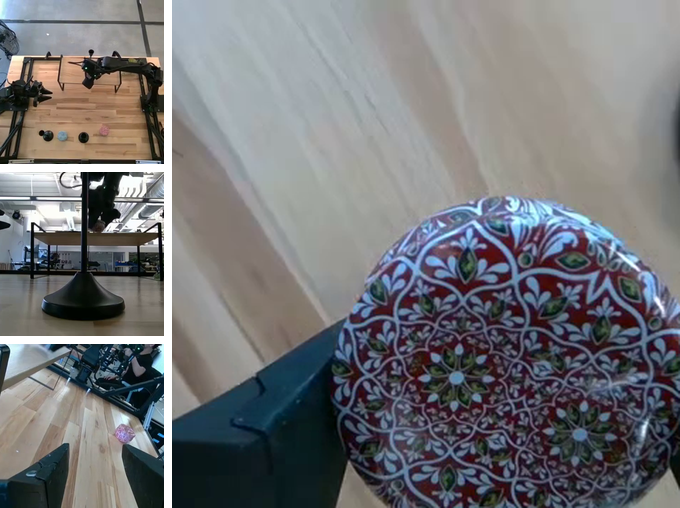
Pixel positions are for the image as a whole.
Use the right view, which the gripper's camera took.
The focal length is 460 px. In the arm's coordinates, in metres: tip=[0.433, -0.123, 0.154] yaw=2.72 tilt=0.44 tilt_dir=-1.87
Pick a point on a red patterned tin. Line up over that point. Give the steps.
Red patterned tin: pixel (515, 358)
Going straight down, the gripper lands at: (508, 333)
Offset right in the picture ~ 0.000 m
Offset up in the picture ~ 0.000 m
Picture right, in the arm's axes = (cos(yaw), sin(yaw)) = (cos(2.72), sin(2.72)) = (-0.912, 0.409)
Picture up, in the arm's axes = (-sin(yaw), cos(yaw)) = (-0.409, -0.912)
Move = offset right * picture right + offset up * picture up = 0.000 * (-0.912, 0.409) + 0.000 * (-0.409, -0.912) = (0.000, 0.000) m
Goal = tip + move = (0.433, -0.123) + (0.000, 0.000) = (0.433, -0.123) m
Distance to move = sqrt(0.000**2 + 0.000**2) = 0.000 m
Lined up already (within 0.02 m)? 0.000 < 0.02, so yes
